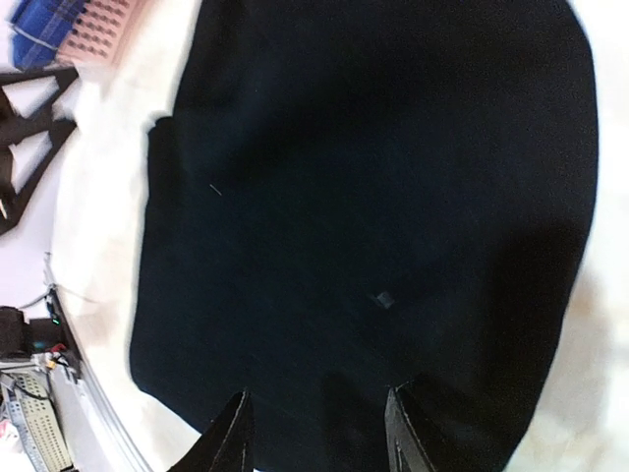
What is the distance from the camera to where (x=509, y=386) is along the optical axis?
0.092 m

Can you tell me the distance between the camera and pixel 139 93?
289 mm

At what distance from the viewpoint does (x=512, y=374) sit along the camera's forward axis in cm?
9.2

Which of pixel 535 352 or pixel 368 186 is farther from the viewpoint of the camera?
pixel 368 186

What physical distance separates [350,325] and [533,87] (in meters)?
0.112

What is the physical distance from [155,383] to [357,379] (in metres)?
0.166

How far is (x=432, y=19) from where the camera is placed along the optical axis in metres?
0.108

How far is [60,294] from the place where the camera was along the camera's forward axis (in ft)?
1.532

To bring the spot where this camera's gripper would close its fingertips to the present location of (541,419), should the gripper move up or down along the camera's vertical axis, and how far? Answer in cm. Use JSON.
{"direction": "down", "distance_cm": 1.9}

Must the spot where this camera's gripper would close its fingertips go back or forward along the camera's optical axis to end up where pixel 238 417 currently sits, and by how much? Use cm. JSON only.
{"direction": "back", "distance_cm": 1.7}

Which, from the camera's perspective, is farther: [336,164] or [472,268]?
[336,164]

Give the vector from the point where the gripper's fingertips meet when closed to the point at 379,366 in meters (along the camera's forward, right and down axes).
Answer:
(0.023, 0.022, -0.004)

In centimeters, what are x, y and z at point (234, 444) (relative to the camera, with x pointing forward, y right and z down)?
(7.0, -2.0, 5.2)

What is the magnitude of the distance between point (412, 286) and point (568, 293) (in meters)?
0.055

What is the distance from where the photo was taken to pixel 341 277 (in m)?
0.128

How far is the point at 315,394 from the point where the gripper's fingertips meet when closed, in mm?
44

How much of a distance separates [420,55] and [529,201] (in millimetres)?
68

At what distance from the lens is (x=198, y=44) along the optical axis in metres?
0.195

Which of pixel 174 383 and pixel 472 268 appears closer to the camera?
pixel 472 268

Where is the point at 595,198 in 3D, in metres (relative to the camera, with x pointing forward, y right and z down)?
(0.083, 0.091, -0.012)

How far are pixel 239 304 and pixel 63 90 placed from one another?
0.169m

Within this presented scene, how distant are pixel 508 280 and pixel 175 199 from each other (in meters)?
0.185

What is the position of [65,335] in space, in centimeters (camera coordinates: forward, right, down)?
(42.0, -40.5, 16.3)

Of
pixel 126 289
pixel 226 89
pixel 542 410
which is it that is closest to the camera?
pixel 542 410

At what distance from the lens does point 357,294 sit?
12.4 cm

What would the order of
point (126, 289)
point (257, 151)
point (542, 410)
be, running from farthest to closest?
point (126, 289) → point (257, 151) → point (542, 410)

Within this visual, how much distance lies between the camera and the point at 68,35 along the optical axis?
27.6cm
